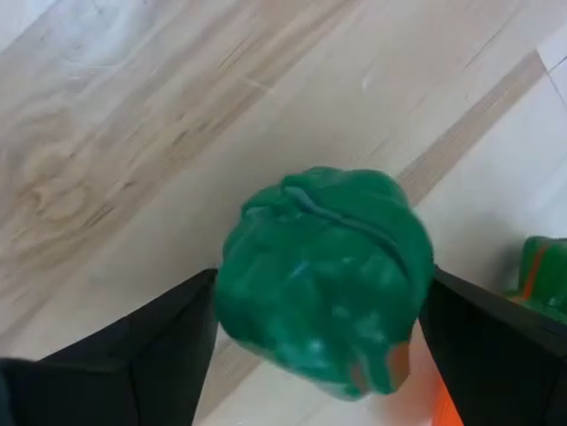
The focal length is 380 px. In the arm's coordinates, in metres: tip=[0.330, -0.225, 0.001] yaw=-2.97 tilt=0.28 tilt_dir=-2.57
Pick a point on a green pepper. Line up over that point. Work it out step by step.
Green pepper: pixel (326, 276)
Going straight down, the gripper lands at: (314, 284)
Gap right in the image ≈ -0.007 m, ignoring height (the point only appears right of the landing spot because of the viewpoint)
Gap up in the image ≈ 0.014 m
Image right, in the arm's axes = (cos(yaw), sin(yaw)) = (cos(-2.97), sin(-2.97)) = (-0.985, -0.171)
Image up, in the arm's axes = (-sin(yaw), cos(yaw)) = (0.171, -0.985)
Move = gap right × image right + gap up × image up = -0.007 × (-0.985, -0.171) + 0.014 × (0.171, -0.985) = (0.009, -0.013) m
Goal = tip + move = (0.330, -0.225) + (0.009, -0.013) = (0.339, -0.238) m
Distance to move = √(0.009² + (-0.013)²) = 0.016 m
Lined up already (within 0.02 m)? 0.016 < 0.02, so yes
